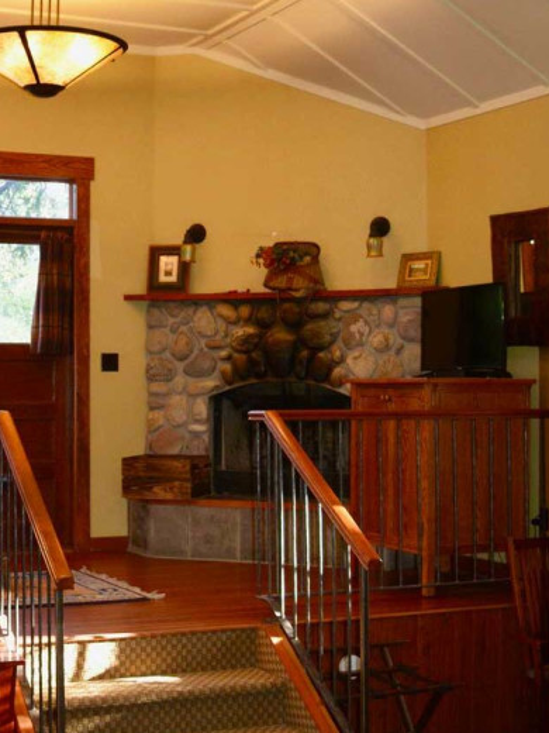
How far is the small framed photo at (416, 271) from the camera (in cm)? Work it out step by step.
Edge pixels: (398, 270), (440, 270)
Actual size ≈ 26.0 cm
Size in pixels = 440 − 398 = 42 px
Focal length ≈ 1300 px
Depth = focal length × actual size / size in pixels = 1300 × 26.0 / 42 = 804.8 cm
